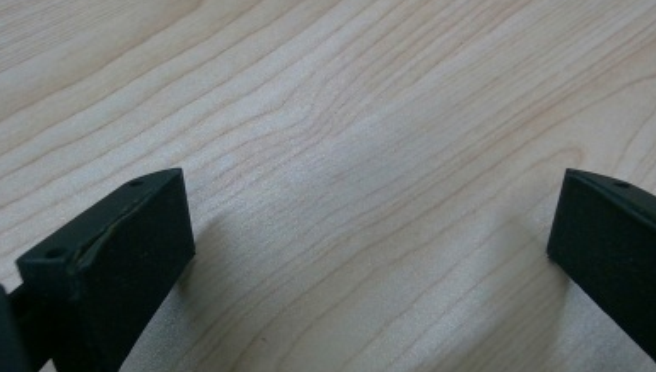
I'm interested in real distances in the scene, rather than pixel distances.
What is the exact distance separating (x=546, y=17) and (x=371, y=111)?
0.075m

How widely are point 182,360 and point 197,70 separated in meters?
0.086

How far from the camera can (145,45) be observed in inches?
4.96

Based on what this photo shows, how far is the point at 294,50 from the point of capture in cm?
12.3

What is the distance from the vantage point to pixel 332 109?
0.113 m

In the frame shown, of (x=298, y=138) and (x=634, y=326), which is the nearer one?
(x=634, y=326)

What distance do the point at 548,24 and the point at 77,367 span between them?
0.158 m

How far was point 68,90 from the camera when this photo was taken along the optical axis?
0.119 m

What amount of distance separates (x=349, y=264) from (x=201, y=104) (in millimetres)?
67

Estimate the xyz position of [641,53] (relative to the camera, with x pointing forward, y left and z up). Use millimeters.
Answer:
(119, -106, 45)

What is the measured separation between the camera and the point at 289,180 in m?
0.104

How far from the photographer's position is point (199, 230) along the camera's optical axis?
0.327 ft

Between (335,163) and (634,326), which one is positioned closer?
(634,326)

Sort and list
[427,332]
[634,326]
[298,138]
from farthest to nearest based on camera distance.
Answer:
[298,138] > [427,332] > [634,326]

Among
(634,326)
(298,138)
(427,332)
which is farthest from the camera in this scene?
(298,138)

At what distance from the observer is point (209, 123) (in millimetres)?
113

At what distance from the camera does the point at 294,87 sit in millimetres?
117

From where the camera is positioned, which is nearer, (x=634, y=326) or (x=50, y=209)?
(x=634, y=326)

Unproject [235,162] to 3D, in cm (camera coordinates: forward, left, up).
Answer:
(10.7, 2.7, 0.7)

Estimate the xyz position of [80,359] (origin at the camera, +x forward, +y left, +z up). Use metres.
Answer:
(0.059, 0.039, -0.027)

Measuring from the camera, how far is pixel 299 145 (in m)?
0.109

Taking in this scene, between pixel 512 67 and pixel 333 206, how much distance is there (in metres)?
0.076

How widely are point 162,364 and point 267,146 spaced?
0.061m
